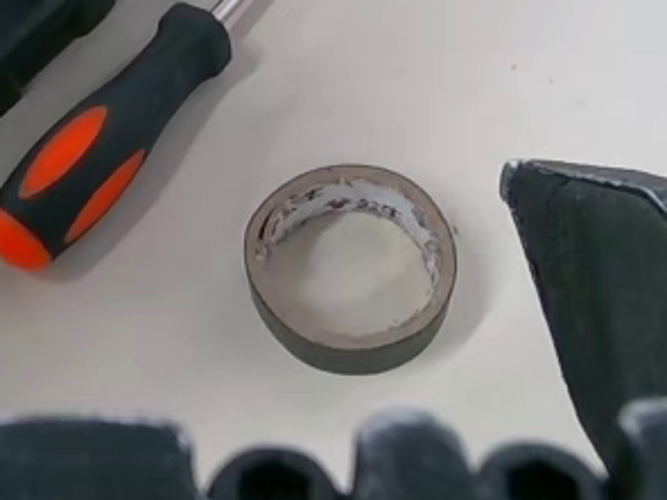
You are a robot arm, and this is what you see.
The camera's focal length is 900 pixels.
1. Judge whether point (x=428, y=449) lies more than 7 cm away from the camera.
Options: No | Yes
No
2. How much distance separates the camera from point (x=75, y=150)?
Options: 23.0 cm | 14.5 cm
23.0 cm
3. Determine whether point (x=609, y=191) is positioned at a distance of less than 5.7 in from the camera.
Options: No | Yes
Yes
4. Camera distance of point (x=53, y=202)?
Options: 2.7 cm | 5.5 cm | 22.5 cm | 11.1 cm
22.5 cm
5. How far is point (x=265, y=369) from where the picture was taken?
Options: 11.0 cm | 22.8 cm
22.8 cm
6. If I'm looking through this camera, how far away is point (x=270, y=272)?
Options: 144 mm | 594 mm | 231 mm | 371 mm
231 mm
